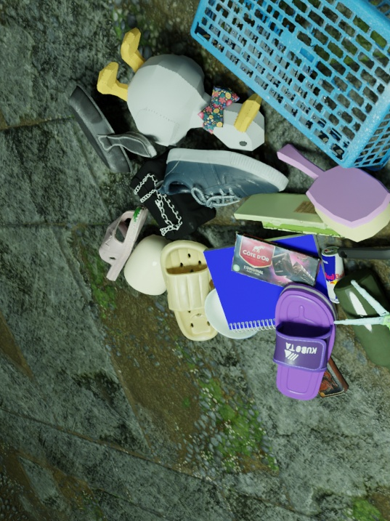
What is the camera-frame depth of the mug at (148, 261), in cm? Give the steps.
Edge pixels: (149, 235), (149, 295)
Real span across the view ≈ 12.2 cm
Span in pixels = 295 − 235 = 60 px
Focal length ≈ 670 px
Depth = focal length × real span / span in pixels = 670 × 12.2 / 60 = 136.2 cm
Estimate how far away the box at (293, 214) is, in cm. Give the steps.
Edge pixels: (233, 216), (331, 228)
Real span across the view ≈ 16.0 cm
Span in pixels = √((331 − 233)² + (228 − 216)²) = 99 px
Depth = focal length × real span / span in pixels = 670 × 16.0 / 99 = 108.3 cm
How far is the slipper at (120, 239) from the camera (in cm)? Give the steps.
Edge pixels: (141, 206), (108, 279)
Real span across the view ≈ 16.8 cm
Span in pixels = √((141 − 108)² + (279 − 206)²) = 80 px
Depth = focal length × real span / span in pixels = 670 × 16.8 / 80 = 140.7 cm
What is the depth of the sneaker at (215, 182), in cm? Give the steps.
Edge pixels: (167, 157), (286, 187)
Real span across the view ≈ 20.4 cm
Span in pixels = √((286 − 167)² + (187 − 157)²) = 123 px
Depth = focal length × real span / span in pixels = 670 × 20.4 / 123 = 111.1 cm
